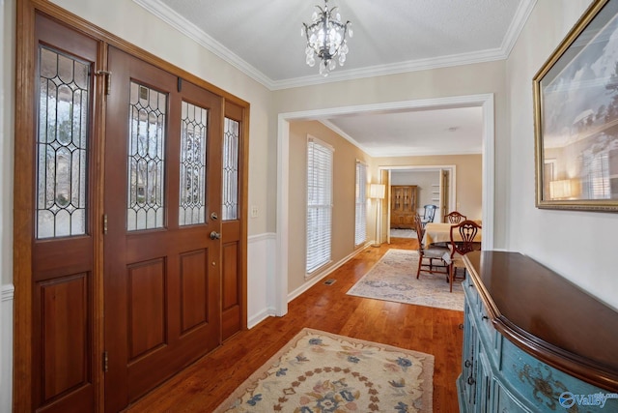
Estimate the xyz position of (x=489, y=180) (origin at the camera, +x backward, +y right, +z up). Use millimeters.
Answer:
(-2398, 1427, 207)

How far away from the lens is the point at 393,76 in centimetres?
276

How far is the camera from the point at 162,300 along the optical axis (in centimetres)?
207

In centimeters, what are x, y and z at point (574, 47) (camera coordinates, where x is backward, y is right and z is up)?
(-117, 102, 61)

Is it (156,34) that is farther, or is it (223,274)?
(223,274)

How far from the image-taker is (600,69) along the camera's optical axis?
101cm

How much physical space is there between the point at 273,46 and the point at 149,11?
0.91 meters

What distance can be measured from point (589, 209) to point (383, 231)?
24.9ft

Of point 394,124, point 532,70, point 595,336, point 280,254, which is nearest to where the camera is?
point 595,336

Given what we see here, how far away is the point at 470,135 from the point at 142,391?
6.00 m

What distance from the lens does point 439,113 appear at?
4207mm

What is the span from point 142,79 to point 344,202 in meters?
4.30

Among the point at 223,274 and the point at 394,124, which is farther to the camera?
the point at 394,124

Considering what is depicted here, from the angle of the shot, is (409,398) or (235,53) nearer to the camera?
(409,398)

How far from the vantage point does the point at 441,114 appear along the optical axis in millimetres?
4250

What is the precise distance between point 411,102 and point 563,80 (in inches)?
58.7

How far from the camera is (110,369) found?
1.75 m

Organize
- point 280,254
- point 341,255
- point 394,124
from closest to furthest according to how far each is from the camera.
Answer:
point 280,254 < point 394,124 < point 341,255

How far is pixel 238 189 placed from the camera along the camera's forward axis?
2.80 meters

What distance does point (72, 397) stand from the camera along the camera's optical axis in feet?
5.16

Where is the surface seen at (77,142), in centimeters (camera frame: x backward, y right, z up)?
(-158, -121, 33)

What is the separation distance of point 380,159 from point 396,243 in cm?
248

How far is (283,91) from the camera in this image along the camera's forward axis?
3.21 m
